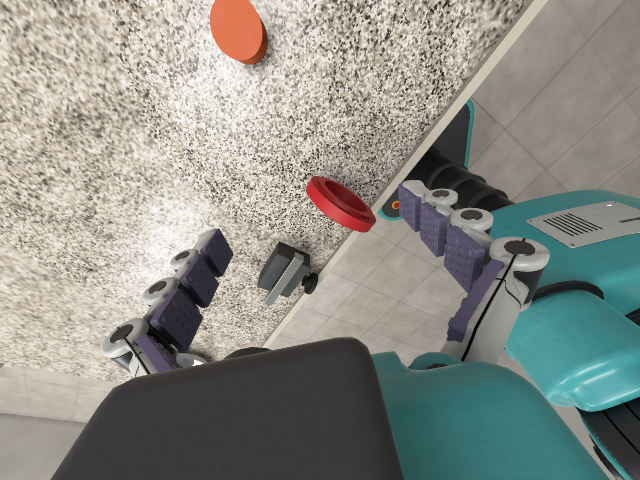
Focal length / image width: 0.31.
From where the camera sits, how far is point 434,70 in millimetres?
395

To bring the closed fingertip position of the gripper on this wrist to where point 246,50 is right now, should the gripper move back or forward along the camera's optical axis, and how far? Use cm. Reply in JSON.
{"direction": "forward", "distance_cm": 16.8}

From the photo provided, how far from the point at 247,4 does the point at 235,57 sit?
6.0 centimetres

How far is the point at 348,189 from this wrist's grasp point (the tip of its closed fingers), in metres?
0.338

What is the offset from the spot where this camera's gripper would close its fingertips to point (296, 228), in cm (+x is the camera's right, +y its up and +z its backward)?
(-5.1, 1.6, -40.2)

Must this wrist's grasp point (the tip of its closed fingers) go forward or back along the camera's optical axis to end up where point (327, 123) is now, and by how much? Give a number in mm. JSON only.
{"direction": "forward", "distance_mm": 280}

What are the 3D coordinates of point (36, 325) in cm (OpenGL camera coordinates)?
(-85.0, -25.6, -67.6)

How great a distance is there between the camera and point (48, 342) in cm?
72.2

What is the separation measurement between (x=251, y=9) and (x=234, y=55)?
0.057 m

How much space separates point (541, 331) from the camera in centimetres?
31.7

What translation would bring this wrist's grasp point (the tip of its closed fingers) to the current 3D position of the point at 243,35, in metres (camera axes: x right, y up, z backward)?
(-0.098, 0.267, -0.159)

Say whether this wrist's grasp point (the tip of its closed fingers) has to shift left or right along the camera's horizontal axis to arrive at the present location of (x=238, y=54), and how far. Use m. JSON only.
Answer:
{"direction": "left", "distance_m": 0.109}

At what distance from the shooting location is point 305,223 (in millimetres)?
545

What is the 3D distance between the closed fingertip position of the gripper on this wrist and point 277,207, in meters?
0.384

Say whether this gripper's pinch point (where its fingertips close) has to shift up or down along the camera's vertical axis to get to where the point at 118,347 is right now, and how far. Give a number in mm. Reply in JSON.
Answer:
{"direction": "down", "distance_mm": 50}

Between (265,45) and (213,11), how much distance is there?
3.21 inches

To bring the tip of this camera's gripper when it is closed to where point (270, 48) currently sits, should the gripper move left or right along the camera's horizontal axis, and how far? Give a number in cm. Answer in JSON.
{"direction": "left", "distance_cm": 7.3}

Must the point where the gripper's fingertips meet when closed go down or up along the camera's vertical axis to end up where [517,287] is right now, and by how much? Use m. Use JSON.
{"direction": "down", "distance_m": 0.027}

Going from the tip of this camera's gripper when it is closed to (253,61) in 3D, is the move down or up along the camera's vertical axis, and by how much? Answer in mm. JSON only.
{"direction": "up", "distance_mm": 276}

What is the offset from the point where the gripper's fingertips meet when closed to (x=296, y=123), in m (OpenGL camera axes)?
(-0.038, 0.207, -0.277)
